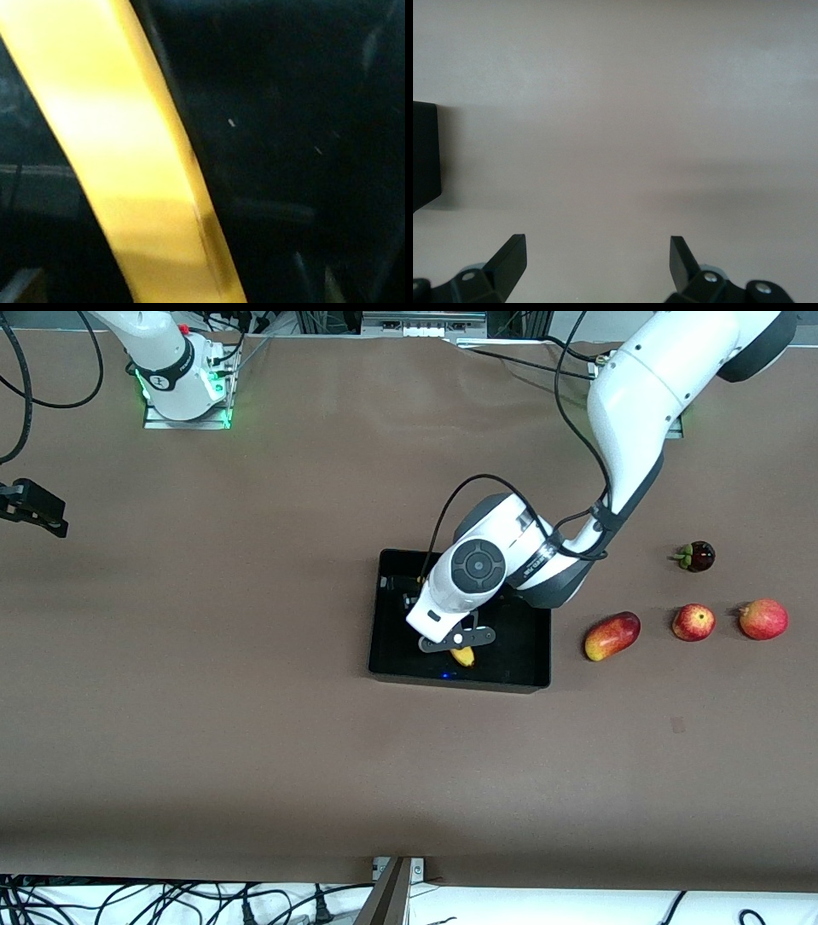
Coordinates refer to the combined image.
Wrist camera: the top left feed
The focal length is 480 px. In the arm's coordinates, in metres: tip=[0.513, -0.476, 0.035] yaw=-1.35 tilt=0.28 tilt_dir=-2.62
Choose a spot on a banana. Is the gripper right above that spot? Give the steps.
Banana: at (109, 128)
Spot straight below the gripper: (188, 261)
Error right in the image ≈ -0.023 m
Error up in the image ≈ 0.053 m
Image right, in the arm's axes = (cos(yaw), sin(yaw)) = (cos(-1.35), sin(-1.35)) = (0.219, -0.976)
Image up, in the arm's axes = (-sin(yaw), cos(yaw)) = (0.976, 0.219)
Move = error right * image right + error up * image up = -0.023 * (0.219, -0.976) + 0.053 * (0.976, 0.219) = (0.047, 0.034) m
New position = tip + move = (0.513, -0.476) + (0.047, 0.034) = (0.560, -0.442) m
Length of the move = sqrt(0.047^2 + 0.034^2) = 0.058 m
Lined up (within 0.02 m)? 0.058 >= 0.02, so no
